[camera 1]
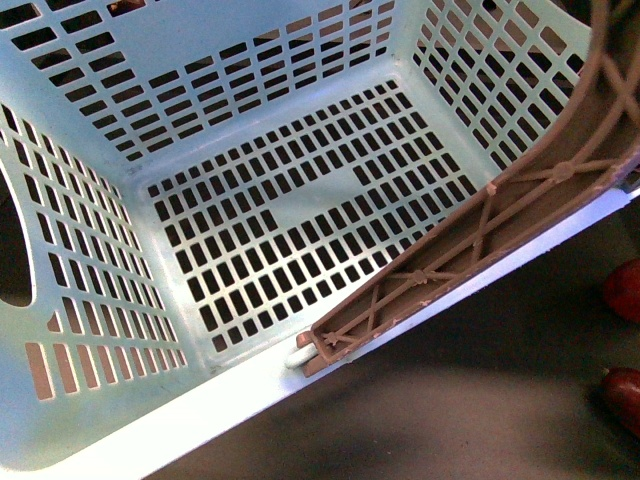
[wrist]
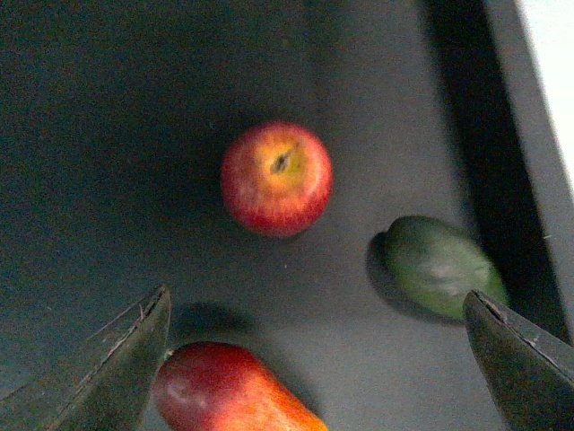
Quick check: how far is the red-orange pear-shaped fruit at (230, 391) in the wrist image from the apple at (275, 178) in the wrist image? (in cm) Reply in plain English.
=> The vector from the red-orange pear-shaped fruit at (230, 391) in the wrist image to the apple at (275, 178) in the wrist image has a length of 12.7 cm.
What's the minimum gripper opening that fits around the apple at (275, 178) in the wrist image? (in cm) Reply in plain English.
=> The width across the apple at (275, 178) in the wrist image works out to 7.4 cm.
